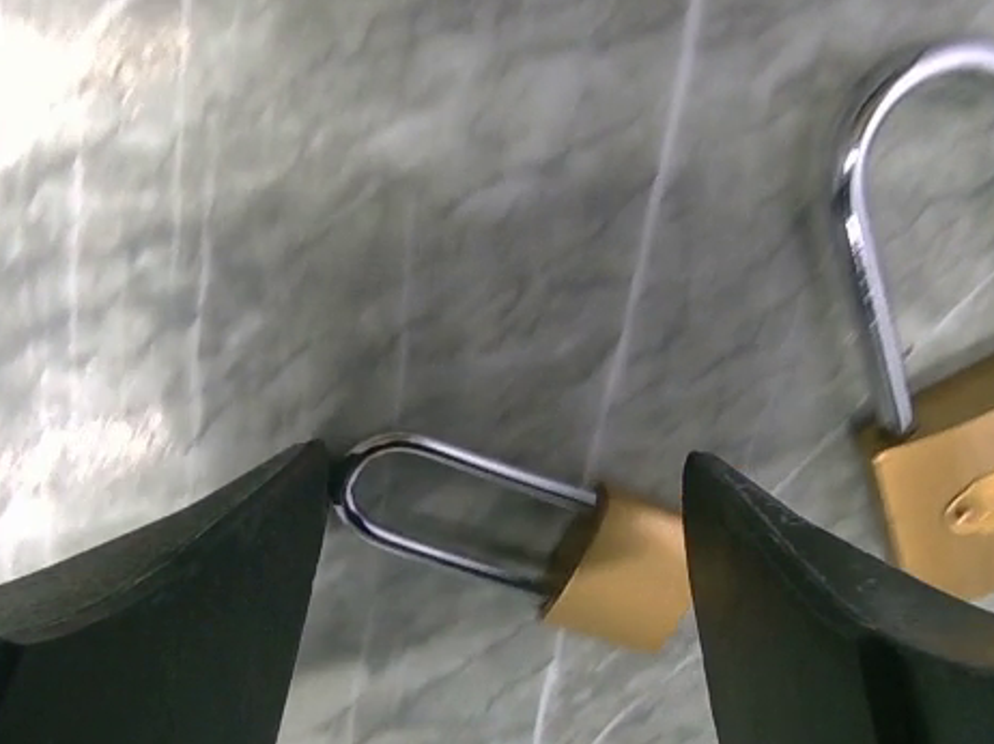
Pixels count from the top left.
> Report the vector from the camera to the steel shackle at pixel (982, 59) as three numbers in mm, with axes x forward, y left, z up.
150, -80, 55
